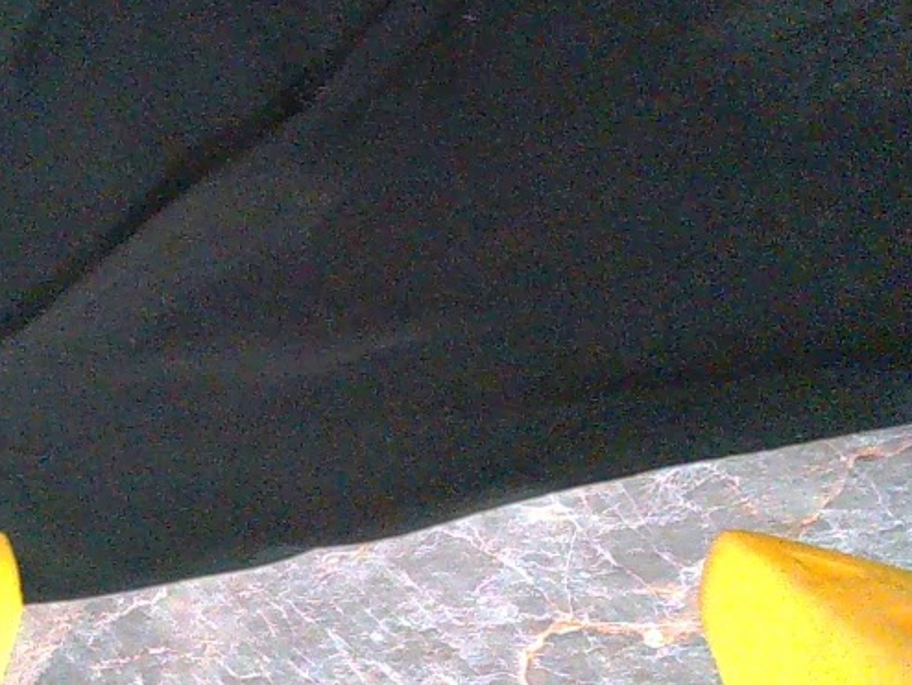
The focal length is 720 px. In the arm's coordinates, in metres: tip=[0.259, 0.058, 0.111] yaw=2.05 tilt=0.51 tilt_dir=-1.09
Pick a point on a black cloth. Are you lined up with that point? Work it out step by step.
Black cloth: at (252, 209)
Spot straight below the gripper: (558, 288)
Offset right in the image: about -0.086 m
Offset up in the image: about 0.006 m
Image right, in the arm's axes = (cos(yaw), sin(yaw)) = (cos(2.05), sin(2.05)) = (-0.461, 0.887)
Image up, in the arm's axes = (-sin(yaw), cos(yaw)) = (-0.887, -0.461)
Move = offset right * image right + offset up * image up = -0.086 * (-0.461, 0.887) + 0.006 * (-0.887, -0.461) = (0.034, -0.079) m
Goal = tip + move = (0.259, 0.058) + (0.034, -0.079) = (0.293, -0.021) m
Distance to move = sqrt(0.034^2 + (-0.079)^2) = 0.086 m
Lined up (within 0.02 m)? 0.086 >= 0.02, so no
